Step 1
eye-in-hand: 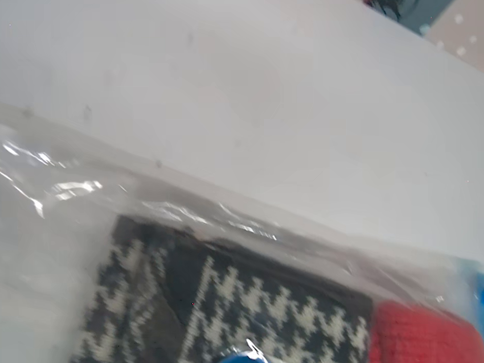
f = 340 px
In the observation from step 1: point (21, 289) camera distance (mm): 195
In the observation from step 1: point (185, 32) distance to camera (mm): 319
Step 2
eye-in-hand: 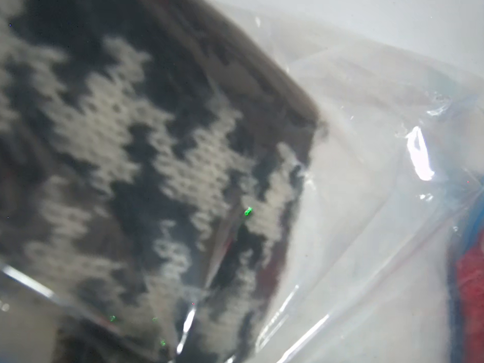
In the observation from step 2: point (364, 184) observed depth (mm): 154
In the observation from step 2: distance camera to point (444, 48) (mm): 224
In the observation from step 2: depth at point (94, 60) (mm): 58
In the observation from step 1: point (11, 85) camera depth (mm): 238
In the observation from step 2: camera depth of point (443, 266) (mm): 178
